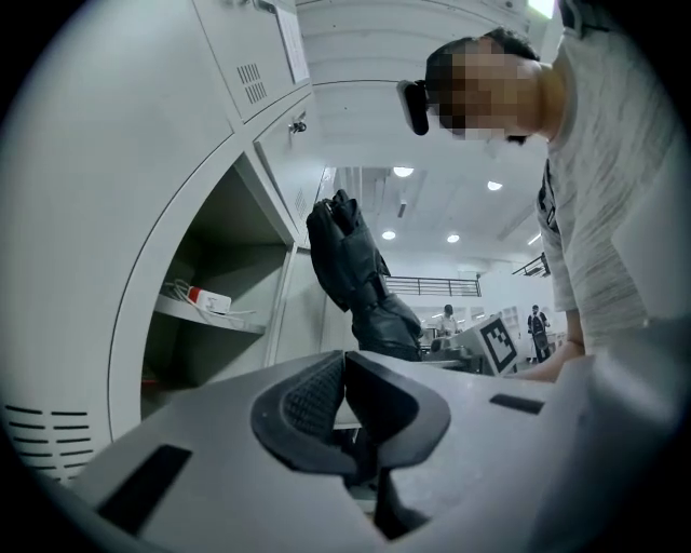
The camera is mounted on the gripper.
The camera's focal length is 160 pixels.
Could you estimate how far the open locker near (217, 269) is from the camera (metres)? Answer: 0.459 metres
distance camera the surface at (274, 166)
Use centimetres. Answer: 25.5 centimetres
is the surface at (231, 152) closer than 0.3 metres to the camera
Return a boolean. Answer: true
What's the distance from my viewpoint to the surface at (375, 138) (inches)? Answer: 49.4 inches
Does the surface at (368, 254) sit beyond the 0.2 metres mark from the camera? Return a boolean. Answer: false
